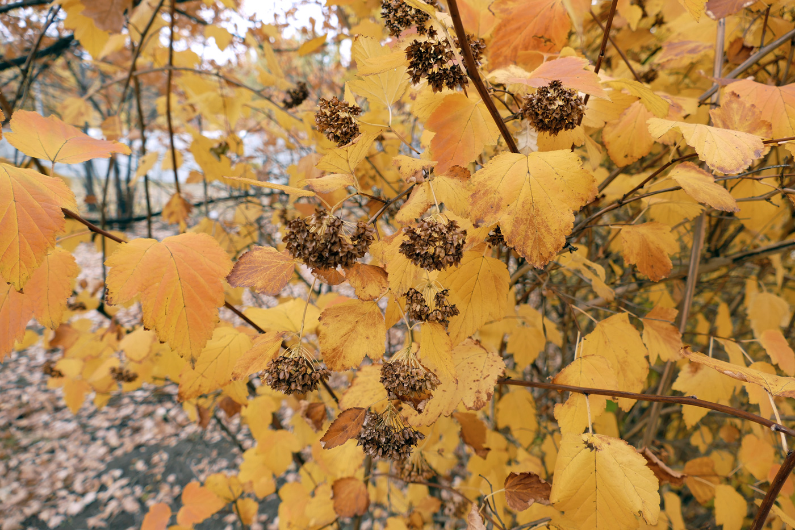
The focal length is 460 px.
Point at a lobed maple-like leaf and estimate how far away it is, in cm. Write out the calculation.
Pixel: (172, 287)
Edge pixels: (122, 244), (213, 325)
Span in pixels = √((213 - 122)² + (325 - 244)²) = 122 px
True span ≈ 5.6 cm
Depth = focal length × true span / span in pixels = 460 × 5.6 / 122 = 21.1 cm
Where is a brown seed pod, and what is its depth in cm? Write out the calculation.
Pixel: (327, 240)
Edge pixels: (283, 238), (371, 242)
Span in pixels = √((371 - 283)² + (242 - 238)²) = 88 px
True span ≈ 3.6 cm
Depth = focal length × true span / span in pixels = 460 × 3.6 / 88 = 18.8 cm
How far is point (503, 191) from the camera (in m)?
0.185
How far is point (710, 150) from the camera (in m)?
0.197
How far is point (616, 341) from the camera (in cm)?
26.7
